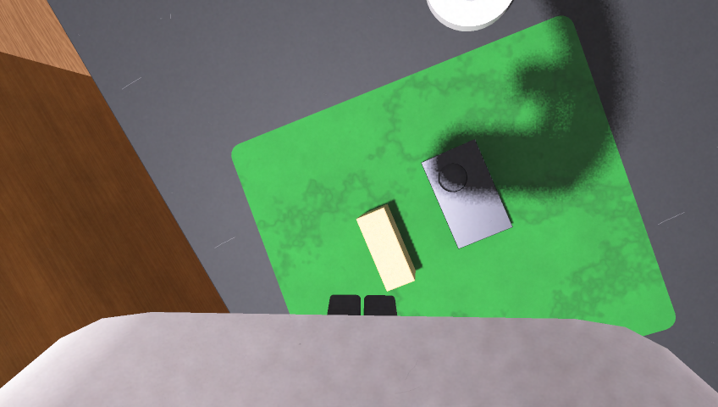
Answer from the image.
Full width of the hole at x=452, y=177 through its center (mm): 29
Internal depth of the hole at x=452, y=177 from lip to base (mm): 9
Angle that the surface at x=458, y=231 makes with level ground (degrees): 0
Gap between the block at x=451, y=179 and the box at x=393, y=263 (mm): 50
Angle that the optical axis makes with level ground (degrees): 81
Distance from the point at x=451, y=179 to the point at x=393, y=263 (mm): 107
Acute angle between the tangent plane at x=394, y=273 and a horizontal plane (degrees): 0
